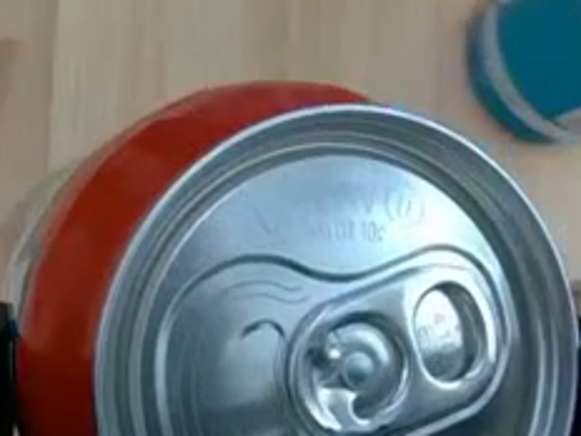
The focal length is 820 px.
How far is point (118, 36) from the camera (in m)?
0.22
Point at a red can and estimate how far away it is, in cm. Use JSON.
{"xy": [301, 364], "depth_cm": 8.1}
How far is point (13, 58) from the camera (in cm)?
25.5
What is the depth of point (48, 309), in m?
0.09
